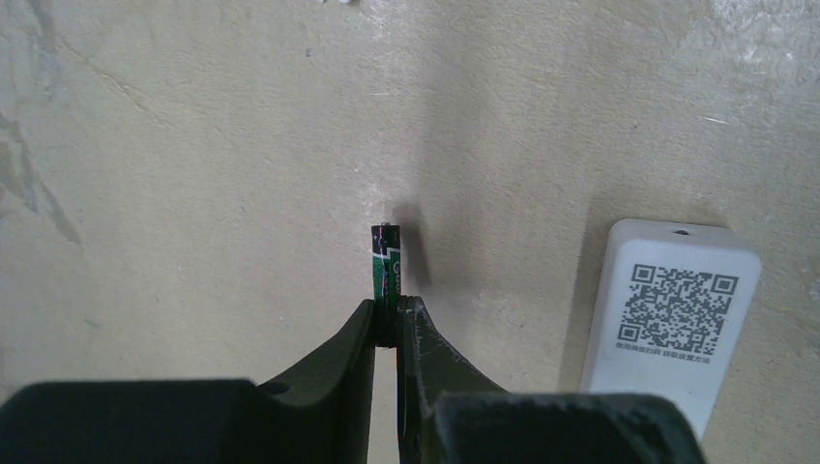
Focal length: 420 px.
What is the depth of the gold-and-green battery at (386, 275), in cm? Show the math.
Physical size ≈ 4.2 cm
Opposite edges: (385, 222), (388, 346)
Apparent size = √((388 - 385)² + (346 - 222)²) = 124 px
Depth = focal length · physical size / apparent size = 420 · 4.2 / 124 = 14.2 cm
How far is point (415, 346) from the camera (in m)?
0.100
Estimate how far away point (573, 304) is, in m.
0.146
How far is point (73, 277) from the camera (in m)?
0.230
